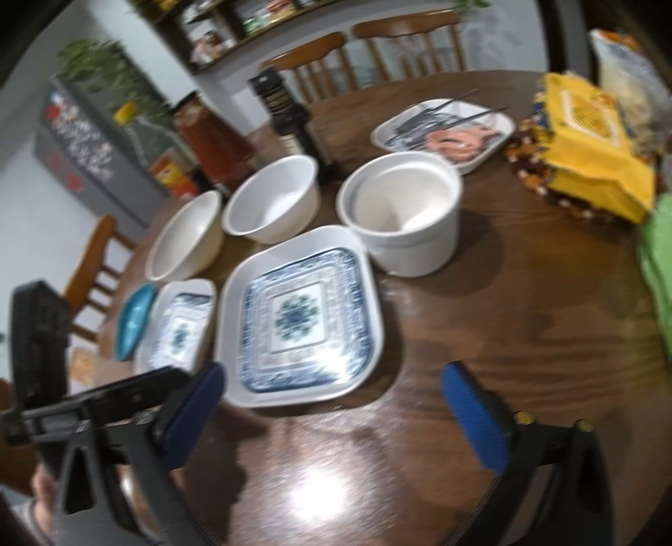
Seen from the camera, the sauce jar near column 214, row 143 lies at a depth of 9.6 inches.
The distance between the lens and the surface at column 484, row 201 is 7.5 inches.
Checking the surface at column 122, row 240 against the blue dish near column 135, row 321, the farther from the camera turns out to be the surface at column 122, row 240.
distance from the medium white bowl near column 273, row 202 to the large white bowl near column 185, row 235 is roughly 6.0 inches
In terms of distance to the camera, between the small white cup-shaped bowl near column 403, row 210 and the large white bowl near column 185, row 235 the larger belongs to the large white bowl.
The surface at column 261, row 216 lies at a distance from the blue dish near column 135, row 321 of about 12.0 inches.
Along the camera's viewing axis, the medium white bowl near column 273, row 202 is 11.7 inches out.
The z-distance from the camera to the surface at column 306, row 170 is 10.0 inches.
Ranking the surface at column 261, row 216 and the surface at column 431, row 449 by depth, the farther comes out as the surface at column 261, row 216.
